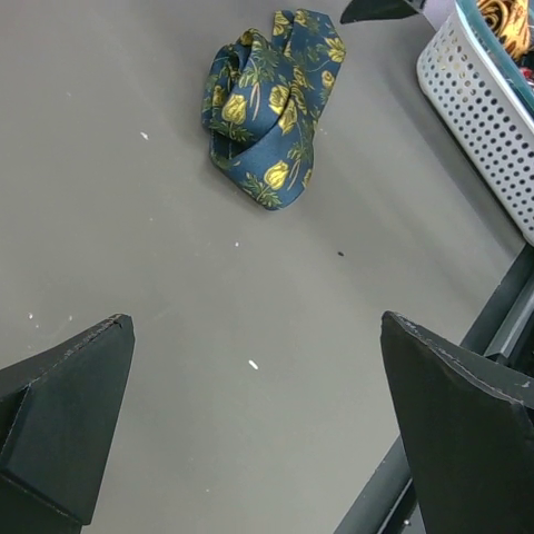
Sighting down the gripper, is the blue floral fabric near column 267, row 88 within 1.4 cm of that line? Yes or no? no
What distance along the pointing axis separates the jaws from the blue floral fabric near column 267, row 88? roughly 22.5 cm
